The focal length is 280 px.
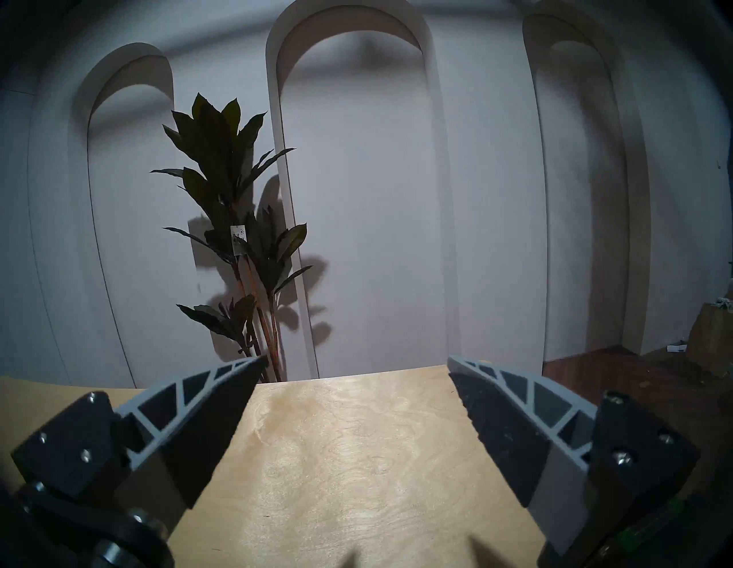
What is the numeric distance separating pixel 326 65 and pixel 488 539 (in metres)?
1.792

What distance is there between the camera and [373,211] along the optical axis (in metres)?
1.486

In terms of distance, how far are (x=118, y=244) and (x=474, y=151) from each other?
2.061m

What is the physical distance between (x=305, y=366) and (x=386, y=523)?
1319 mm

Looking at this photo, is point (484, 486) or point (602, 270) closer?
point (484, 486)

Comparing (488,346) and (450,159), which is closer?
(450,159)

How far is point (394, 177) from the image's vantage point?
1452 mm

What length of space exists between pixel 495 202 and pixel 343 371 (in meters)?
1.253

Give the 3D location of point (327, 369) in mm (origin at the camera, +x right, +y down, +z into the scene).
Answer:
(-204, 527, 1662)

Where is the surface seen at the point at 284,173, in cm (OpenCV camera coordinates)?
(-38.1, -54.0, 135.4)

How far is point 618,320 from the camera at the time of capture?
1.626 metres

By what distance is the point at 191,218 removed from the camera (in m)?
1.334

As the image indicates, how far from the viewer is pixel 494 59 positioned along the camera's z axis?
3.846ft

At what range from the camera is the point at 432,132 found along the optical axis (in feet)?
4.614

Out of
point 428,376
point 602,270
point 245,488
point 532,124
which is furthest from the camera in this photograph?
point 602,270

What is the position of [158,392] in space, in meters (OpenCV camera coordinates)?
(-0.059, 0.032, 0.073)

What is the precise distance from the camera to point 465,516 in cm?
18.9

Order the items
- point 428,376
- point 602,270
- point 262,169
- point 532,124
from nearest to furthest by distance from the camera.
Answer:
point 428,376
point 262,169
point 532,124
point 602,270

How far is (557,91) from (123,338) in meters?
3.100

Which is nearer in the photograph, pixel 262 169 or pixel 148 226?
pixel 262 169

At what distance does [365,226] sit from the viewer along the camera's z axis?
1502mm

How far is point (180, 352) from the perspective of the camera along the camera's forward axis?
1.629 m
